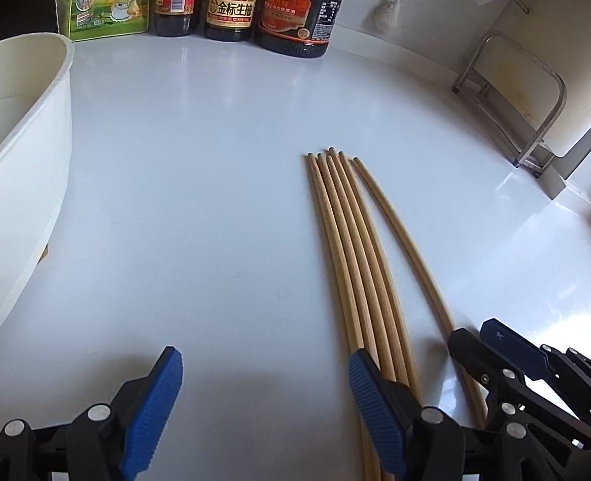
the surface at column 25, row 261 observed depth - 0.100 m.
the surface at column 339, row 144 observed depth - 0.251 m.
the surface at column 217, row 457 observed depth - 0.102 m.
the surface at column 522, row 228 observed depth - 0.281 m.
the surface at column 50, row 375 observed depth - 0.097 m.
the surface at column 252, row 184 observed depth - 0.195 m.
